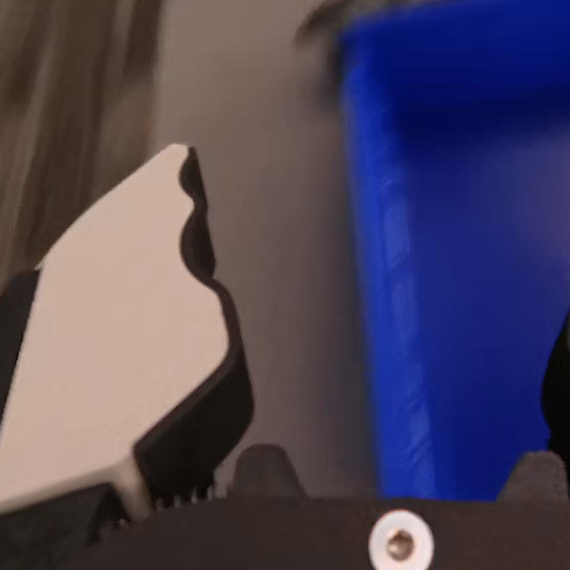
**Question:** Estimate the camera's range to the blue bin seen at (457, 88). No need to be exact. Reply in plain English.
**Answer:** From the viewpoint of this photo, the blue bin seen at (457, 88) is 34 centimeters away.

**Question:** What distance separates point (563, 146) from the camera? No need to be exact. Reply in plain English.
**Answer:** Point (563, 146) appears at a camera distance of 32 centimeters.

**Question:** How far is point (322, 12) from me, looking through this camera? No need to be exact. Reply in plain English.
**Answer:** Point (322, 12) has a depth from the camera of 36 centimeters.

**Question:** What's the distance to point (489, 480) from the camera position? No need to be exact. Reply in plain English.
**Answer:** Point (489, 480) has a depth from the camera of 31 centimeters.

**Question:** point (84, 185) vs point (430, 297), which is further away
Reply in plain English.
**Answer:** Between point (84, 185) and point (430, 297), the object deeper in the scene is point (84, 185).

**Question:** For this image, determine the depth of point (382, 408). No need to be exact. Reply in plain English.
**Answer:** Point (382, 408) lies at roughly 25 centimeters from the camera.

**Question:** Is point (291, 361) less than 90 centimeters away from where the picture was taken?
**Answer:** yes

